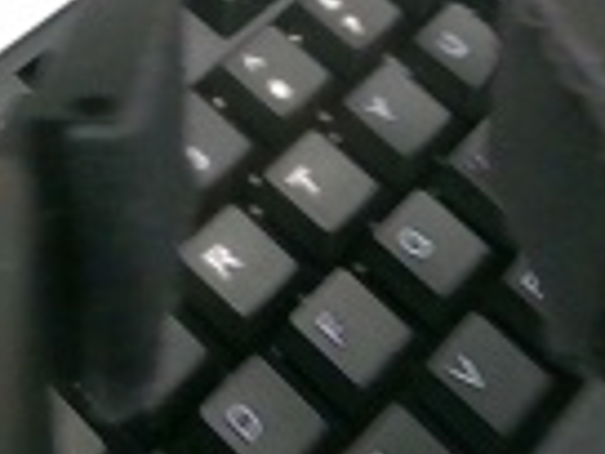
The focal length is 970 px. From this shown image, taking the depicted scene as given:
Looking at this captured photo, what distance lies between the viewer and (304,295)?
15.0 cm

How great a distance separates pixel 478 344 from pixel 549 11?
2.45 inches

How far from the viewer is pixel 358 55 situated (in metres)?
0.164

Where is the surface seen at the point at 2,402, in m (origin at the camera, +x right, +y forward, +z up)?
(-0.018, 0.060, -0.011)

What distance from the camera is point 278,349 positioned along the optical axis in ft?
0.478

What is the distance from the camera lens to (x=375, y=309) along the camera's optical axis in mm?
147

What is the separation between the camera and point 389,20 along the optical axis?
0.548 feet

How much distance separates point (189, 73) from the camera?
0.530 ft

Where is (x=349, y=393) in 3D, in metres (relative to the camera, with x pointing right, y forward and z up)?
(0.007, 0.142, -0.024)

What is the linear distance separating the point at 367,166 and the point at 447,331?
3.0 centimetres

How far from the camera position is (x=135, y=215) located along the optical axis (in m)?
0.084

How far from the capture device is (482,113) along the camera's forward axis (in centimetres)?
16.6

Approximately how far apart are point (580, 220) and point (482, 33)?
0.282 ft

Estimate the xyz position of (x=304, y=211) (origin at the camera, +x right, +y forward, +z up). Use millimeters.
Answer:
(0, 150, 3)

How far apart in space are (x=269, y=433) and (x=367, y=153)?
4.9 centimetres

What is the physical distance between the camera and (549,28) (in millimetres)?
97
